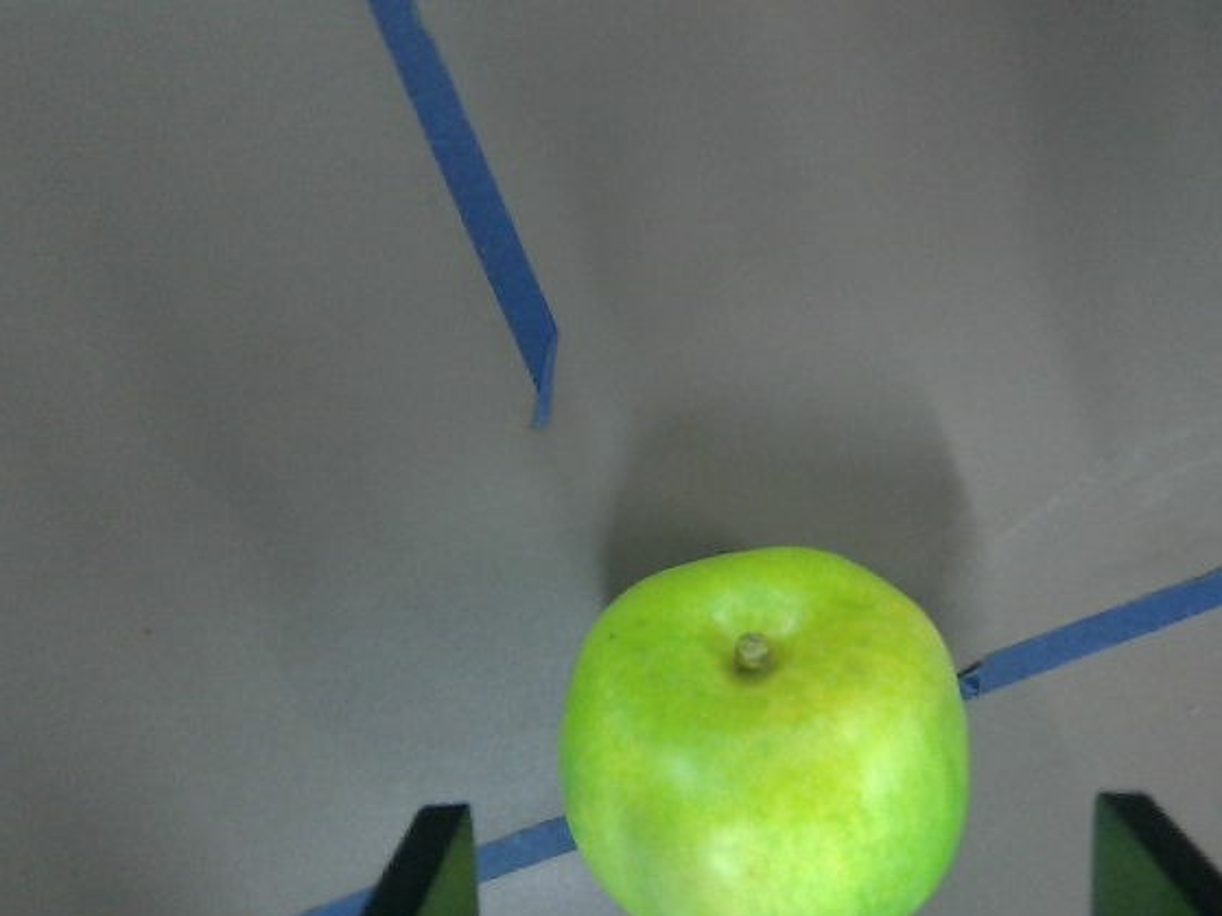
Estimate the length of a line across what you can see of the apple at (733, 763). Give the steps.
Real size ≈ 7.8 cm
Opposite edges: (565, 789), (965, 728)
Size in the image = √((965 − 565)² + (789 − 728)²) = 405 px
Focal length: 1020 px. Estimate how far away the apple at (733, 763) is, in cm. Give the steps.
Depth = focal length × real size ÷ size in the image = 1020 × 7.8 ÷ 405 = 19.6 cm
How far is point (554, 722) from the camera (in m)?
0.25
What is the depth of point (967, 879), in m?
0.26
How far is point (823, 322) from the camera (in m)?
0.23
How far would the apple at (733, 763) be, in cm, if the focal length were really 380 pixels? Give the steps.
Depth = focal length × real size ÷ size in the image = 380 × 7.8 ÷ 405 = 7.3 cm
